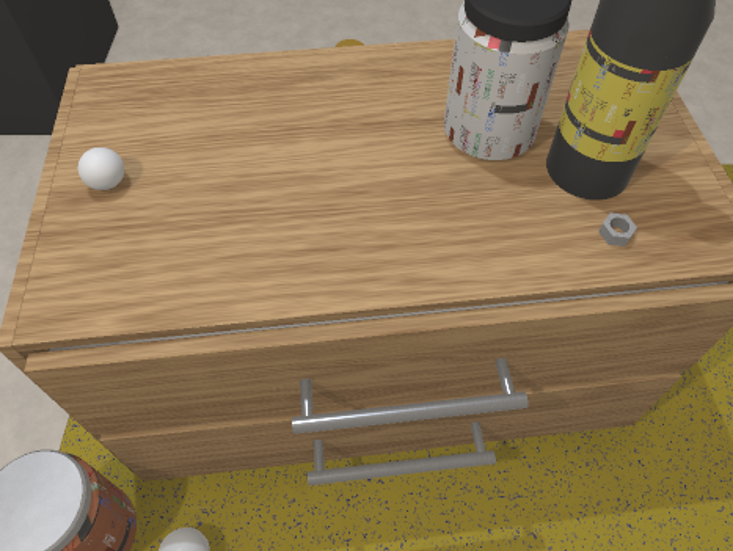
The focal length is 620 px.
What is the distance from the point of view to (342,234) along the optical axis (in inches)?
16.53

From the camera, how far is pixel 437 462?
21.20 inches

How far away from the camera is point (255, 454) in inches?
22.23

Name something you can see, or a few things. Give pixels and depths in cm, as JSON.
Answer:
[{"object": "jar", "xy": [55, 520], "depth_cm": 47.0}, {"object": "ball", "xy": [101, 168], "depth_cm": 41.8}, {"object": "nut", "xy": [620, 223], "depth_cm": 41.8}]

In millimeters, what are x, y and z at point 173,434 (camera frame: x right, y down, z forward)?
(-150, 122, 499)

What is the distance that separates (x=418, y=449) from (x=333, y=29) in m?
2.108

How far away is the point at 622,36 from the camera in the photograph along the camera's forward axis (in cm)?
32.9

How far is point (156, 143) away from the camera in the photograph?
0.464m

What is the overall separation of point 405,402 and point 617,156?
0.247m

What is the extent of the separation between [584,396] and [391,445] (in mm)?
177

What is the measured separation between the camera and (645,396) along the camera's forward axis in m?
0.552

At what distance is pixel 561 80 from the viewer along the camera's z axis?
501mm

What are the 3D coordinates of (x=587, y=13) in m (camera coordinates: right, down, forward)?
(0.892, -1.057, 2.430)

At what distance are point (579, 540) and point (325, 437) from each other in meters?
0.247

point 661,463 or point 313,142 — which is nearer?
point 313,142

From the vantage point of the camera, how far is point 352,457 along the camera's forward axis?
2.023 feet
